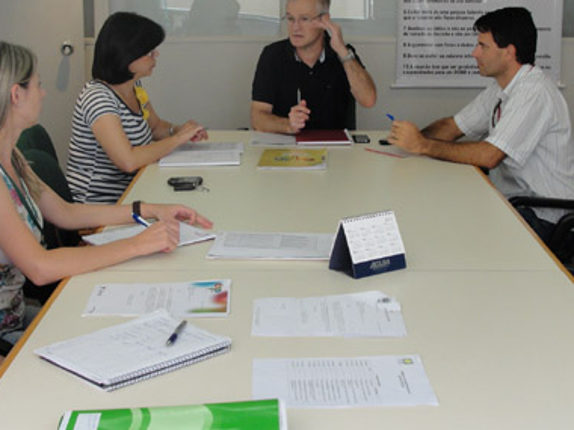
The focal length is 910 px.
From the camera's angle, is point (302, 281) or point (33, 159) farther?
point (33, 159)

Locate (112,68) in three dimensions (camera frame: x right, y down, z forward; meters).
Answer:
(-0.66, -0.55, 3.42)

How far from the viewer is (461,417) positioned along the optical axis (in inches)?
59.3

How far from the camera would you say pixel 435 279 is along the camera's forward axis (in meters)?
2.17

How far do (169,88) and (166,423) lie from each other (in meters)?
4.11

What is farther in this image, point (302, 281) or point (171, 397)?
point (302, 281)

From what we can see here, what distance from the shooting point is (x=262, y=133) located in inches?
164

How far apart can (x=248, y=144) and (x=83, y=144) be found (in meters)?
0.79

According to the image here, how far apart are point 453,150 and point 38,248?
1.91 metres

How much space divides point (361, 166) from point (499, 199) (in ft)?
2.07

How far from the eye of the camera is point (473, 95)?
532 centimetres

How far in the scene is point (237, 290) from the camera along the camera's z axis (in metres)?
2.09

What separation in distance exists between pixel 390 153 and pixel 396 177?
1.48ft

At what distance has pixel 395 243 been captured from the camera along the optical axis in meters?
2.20

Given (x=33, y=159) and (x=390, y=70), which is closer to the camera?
(x=33, y=159)

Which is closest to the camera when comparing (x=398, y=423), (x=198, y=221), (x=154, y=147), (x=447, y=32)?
(x=398, y=423)

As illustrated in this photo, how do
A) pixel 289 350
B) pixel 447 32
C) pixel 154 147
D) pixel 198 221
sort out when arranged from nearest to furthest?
pixel 289 350
pixel 198 221
pixel 154 147
pixel 447 32

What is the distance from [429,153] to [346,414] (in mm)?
2222

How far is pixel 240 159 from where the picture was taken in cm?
361

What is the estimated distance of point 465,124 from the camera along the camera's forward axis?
13.1 ft

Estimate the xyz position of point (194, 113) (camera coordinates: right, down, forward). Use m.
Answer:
(-0.55, -0.60, 5.37)

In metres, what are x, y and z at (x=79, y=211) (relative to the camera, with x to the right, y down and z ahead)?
(-0.63, -0.01, 2.74)

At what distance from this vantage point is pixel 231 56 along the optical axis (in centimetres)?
529
